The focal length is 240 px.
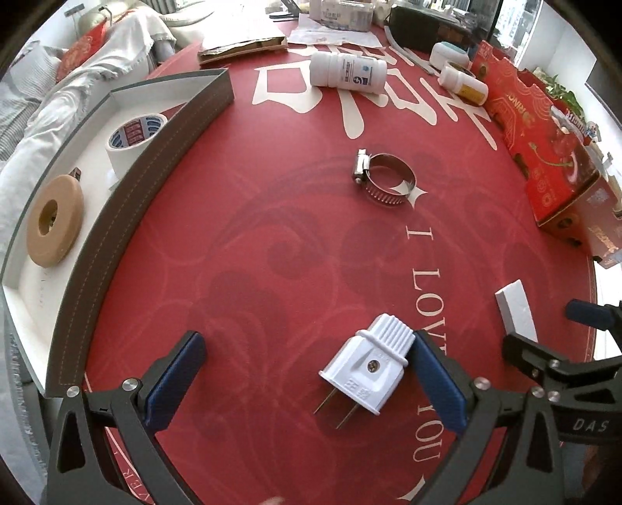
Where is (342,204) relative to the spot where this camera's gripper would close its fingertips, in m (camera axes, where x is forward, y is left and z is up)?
(0.007, -0.022, 0.071)

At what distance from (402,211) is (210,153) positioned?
0.460 ft

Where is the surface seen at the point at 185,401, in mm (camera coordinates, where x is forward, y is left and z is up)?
(99, 63, -71)

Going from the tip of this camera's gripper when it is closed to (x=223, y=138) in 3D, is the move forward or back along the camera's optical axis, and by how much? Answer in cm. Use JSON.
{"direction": "forward", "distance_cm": 2.8}

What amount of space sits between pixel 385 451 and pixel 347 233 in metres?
0.12

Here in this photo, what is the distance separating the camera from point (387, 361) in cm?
9.4

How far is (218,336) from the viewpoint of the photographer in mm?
111

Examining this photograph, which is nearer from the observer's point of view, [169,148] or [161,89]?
[169,148]

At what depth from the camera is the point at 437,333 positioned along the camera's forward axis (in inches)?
4.37

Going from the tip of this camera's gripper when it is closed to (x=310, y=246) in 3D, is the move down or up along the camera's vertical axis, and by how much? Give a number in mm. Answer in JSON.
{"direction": "up", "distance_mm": 45}

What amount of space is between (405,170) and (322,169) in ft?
0.18

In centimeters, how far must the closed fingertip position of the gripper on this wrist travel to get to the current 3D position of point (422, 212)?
10.1

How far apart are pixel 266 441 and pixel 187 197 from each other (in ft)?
0.50

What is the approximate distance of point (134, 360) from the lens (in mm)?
105

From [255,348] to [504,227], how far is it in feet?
0.63

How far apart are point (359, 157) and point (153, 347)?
166 millimetres

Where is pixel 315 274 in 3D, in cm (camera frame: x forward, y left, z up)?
(12.2, -0.5, -0.4)

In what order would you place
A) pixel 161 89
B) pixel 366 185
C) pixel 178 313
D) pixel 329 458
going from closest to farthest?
pixel 329 458, pixel 178 313, pixel 366 185, pixel 161 89

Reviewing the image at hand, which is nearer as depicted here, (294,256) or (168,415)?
(168,415)

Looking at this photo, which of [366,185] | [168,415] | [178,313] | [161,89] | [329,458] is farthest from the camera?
[161,89]

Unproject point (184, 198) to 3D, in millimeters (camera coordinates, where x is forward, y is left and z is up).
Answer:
(140, 80, 44)

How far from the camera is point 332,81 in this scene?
17.0 centimetres

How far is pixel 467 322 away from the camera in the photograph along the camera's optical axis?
112 mm

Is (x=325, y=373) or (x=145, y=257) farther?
(x=145, y=257)

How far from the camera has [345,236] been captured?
0.425 feet

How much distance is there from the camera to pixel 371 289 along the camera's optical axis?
0.12 m

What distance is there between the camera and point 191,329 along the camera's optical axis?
0.368 ft
